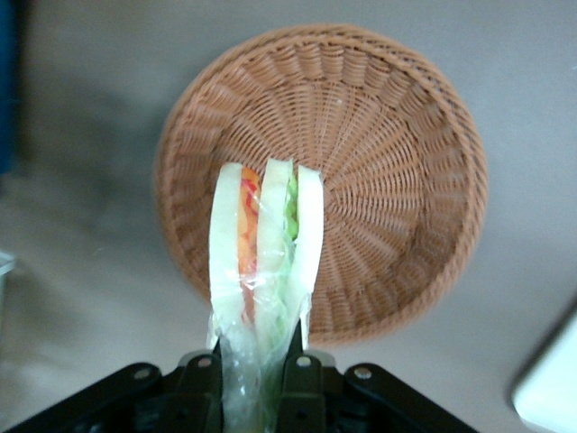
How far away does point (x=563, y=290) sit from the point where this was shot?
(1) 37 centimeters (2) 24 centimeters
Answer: 1
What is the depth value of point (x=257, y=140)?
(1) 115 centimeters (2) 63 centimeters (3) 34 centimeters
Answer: 3
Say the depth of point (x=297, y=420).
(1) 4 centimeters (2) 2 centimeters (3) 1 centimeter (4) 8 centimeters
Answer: 4
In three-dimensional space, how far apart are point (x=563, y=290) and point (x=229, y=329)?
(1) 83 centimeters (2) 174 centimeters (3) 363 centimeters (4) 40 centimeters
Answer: 4
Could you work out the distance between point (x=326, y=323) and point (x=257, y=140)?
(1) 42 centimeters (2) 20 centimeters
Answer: 2
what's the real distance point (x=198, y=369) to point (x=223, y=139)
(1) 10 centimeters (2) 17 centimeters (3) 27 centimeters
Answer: 3
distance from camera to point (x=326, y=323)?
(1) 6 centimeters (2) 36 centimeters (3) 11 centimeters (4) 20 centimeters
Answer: 2
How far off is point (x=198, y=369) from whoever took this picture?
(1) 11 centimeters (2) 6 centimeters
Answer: 1
